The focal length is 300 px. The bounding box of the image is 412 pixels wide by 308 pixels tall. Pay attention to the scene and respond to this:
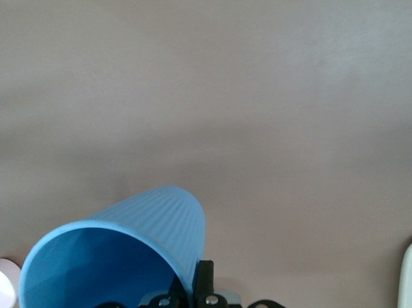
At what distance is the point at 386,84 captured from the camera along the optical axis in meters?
0.444

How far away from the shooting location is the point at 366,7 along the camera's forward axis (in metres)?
0.430

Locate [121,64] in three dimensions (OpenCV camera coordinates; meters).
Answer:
(-0.145, -0.154, 0.525)

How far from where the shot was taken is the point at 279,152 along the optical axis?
0.500 metres

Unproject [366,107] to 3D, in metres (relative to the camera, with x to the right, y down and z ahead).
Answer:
(0.248, -0.071, 0.457)

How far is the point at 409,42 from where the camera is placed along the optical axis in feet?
1.402

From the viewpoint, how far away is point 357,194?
0.487m

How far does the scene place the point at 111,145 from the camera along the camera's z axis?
1.848 ft

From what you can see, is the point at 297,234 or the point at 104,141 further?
the point at 104,141

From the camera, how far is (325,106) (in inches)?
18.50

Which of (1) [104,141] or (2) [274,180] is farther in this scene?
(1) [104,141]

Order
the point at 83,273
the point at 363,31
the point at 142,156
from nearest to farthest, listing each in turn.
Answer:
1. the point at 83,273
2. the point at 363,31
3. the point at 142,156

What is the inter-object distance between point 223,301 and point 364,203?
454mm

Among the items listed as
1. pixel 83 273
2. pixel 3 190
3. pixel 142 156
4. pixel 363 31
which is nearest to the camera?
pixel 83 273

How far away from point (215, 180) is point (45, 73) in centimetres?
36.1

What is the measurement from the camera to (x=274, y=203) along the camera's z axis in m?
0.521

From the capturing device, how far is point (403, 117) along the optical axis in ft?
1.472

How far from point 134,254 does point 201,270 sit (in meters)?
0.081

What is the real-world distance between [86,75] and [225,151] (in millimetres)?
279

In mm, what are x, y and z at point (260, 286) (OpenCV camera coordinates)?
(104, 254, 561)

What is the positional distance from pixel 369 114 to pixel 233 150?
21.9 centimetres

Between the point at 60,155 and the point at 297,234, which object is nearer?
the point at 297,234

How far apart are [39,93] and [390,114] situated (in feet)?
1.965
